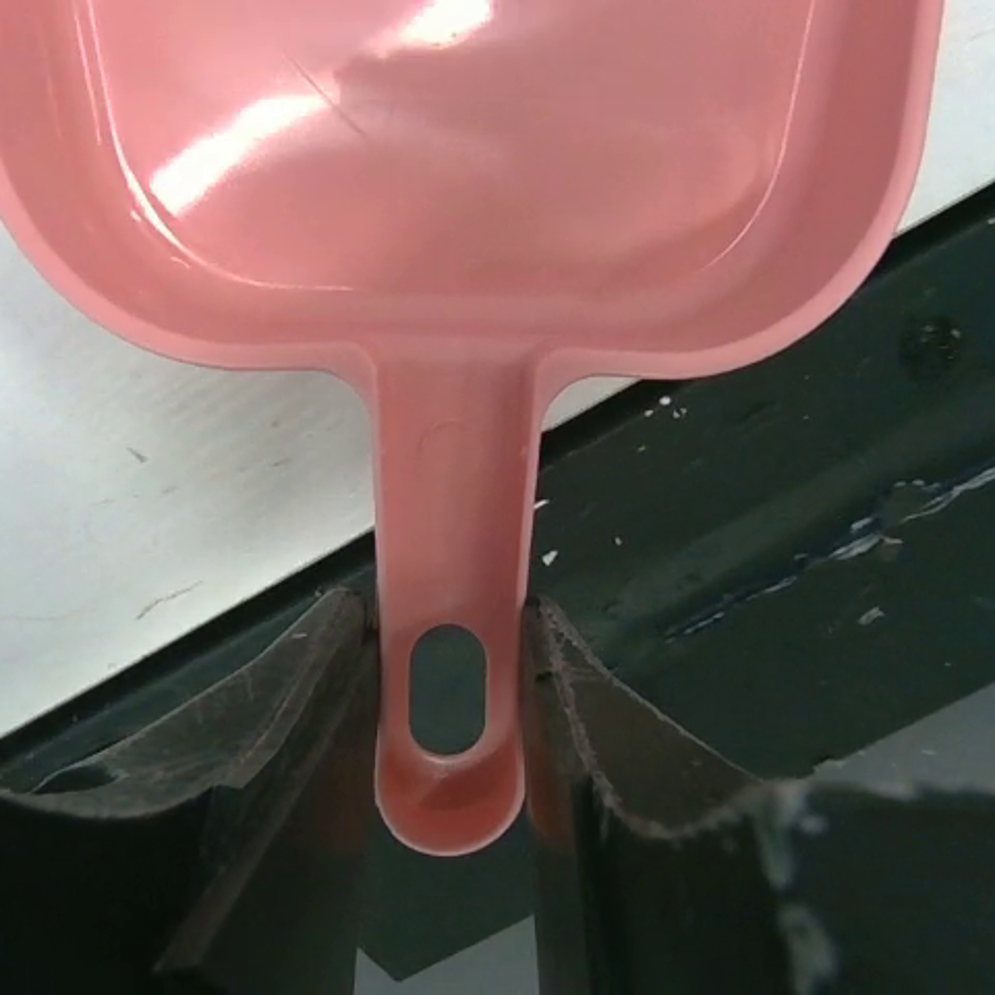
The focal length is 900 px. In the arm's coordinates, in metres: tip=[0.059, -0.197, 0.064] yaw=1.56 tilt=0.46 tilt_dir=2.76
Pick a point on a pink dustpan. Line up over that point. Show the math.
Pink dustpan: pixel (465, 202)
Going straight down, the gripper lands at: (445, 610)
Error right in the picture ~ 0.009 m
Error up in the picture ~ 0.059 m
Picture right, in the arm's axes = (cos(yaw), sin(yaw)) = (cos(1.56), sin(1.56)) = (0.011, 1.000)
Picture up, in the arm's axes = (-sin(yaw), cos(yaw)) = (-1.000, 0.011)
Move = error right * picture right + error up * picture up = 0.009 * (0.011, 1.000) + 0.059 * (-1.000, 0.011) = (-0.059, 0.010) m
Goal = tip + move = (0.059, -0.197) + (-0.059, 0.010) = (0.000, -0.187) m
Length of the move = sqrt((-0.059)**2 + 0.010**2) = 0.060 m
Lined up to begin with (within 0.02 m)? 0.060 >= 0.02, so no
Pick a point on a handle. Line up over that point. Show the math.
Handle: pixel (452, 405)
Going straight down, the gripper lands at: (445, 610)
Error right in the picture ~ 0.002 m
Error up in the picture ~ 0.037 m
Picture right, in the arm's axes = (cos(yaw), sin(yaw)) = (cos(1.56), sin(1.56)) = (0.011, 1.000)
Picture up, in the arm's axes = (-sin(yaw), cos(yaw)) = (-1.000, 0.011)
Move = error right * picture right + error up * picture up = 0.002 * (0.011, 1.000) + 0.037 * (-1.000, 0.011) = (-0.037, 0.002) m
Goal = tip + move = (0.059, -0.197) + (-0.037, 0.002) = (0.022, -0.195) m
Length of the move = sqrt((-0.037)**2 + 0.002**2) = 0.037 m
Lined up to begin with (within 0.02 m)? 0.037 >= 0.02, so no
